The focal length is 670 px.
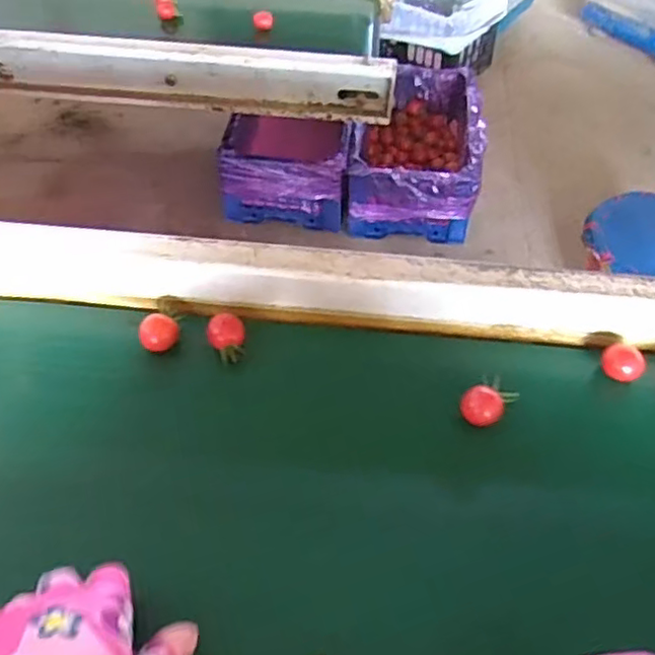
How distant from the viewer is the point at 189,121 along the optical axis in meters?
1.597

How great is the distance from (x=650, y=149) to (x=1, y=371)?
155.2cm

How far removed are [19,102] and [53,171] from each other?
29.4 centimetres

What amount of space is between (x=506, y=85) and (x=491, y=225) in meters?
0.613

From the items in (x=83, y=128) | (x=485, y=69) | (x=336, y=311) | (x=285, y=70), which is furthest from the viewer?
(x=485, y=69)

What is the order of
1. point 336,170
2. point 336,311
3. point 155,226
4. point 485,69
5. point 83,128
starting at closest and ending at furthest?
1. point 336,311
2. point 336,170
3. point 155,226
4. point 83,128
5. point 485,69

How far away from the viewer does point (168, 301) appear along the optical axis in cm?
55.3

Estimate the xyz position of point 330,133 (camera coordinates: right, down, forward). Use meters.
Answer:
(0.005, -0.405, 1.396)

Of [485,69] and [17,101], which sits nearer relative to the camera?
[17,101]

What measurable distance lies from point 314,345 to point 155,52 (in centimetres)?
79.7

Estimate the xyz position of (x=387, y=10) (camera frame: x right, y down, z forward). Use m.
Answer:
(0.121, -0.637, 1.347)

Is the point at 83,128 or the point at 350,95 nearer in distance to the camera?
the point at 350,95

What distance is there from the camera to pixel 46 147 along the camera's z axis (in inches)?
58.42

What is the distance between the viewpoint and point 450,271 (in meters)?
0.526

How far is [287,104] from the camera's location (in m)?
1.163

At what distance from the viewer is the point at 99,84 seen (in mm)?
1187

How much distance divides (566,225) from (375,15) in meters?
0.579

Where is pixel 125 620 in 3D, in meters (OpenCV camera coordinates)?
(-0.100, 0.145, 0.333)

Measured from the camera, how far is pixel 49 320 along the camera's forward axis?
56.3 centimetres

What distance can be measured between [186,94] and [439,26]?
2.276ft

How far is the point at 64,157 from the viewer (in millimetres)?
1476

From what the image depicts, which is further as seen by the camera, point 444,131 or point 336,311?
point 444,131

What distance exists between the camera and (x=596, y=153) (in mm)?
1640
